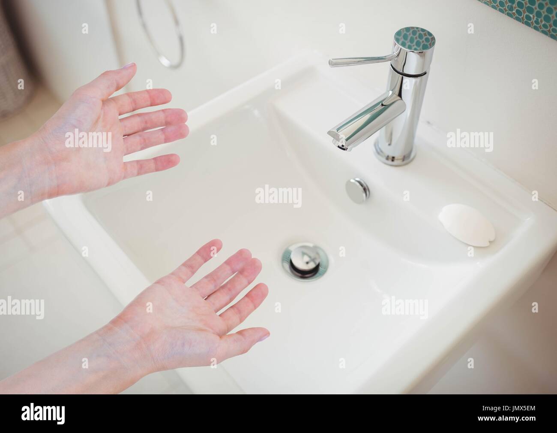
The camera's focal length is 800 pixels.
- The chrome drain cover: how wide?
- 6.3 cm
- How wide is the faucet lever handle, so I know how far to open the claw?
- 0.8 cm
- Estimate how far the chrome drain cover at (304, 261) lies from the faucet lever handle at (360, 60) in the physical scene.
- 28.8 cm
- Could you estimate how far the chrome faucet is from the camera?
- 96.2 cm
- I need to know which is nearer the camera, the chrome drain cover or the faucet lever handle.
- the faucet lever handle
